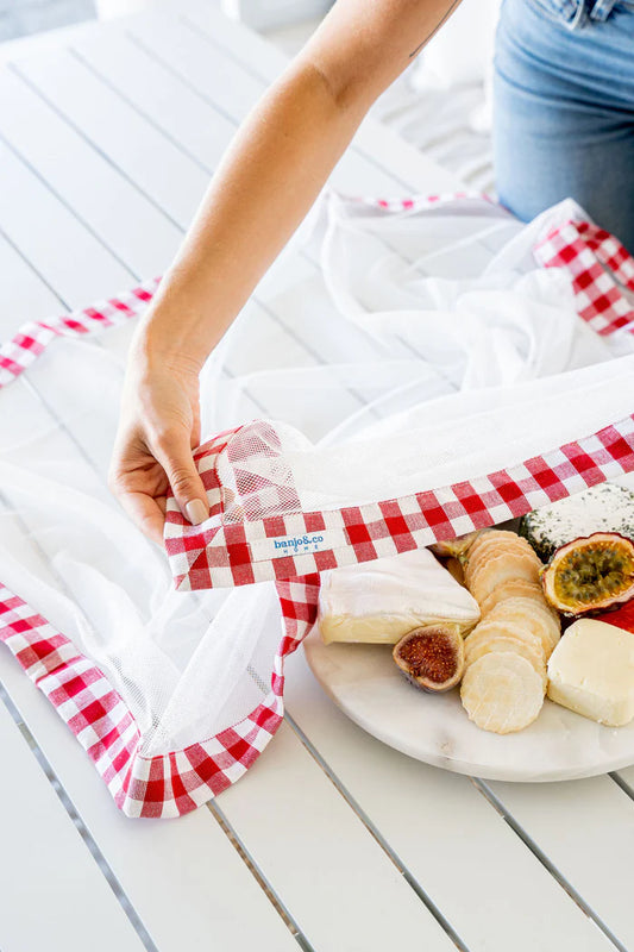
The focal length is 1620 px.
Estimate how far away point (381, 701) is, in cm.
101.1
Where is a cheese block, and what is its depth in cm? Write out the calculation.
Pixel: (391, 599)
Edges: (319, 606), (468, 592)
Span in the image = sqrt((468 - 319)^2 + (606 - 592)^2) = 150 px
Actual span ≈ 9.5 cm
Depth = focal length * actual span / span in the image = 1620 * 9.5 / 150 = 102.6 cm
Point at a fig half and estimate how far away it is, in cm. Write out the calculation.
Pixel: (432, 657)
Edges: (393, 652), (463, 661)
Span in the image = sqrt((463 - 393)^2 + (661 - 652)^2) = 71 px
Actual span ≈ 4.4 cm
Depth = focal length * actual span / span in the image = 1620 * 4.4 / 71 = 100.4 cm
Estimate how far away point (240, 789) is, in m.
1.013
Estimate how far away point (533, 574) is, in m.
1.055
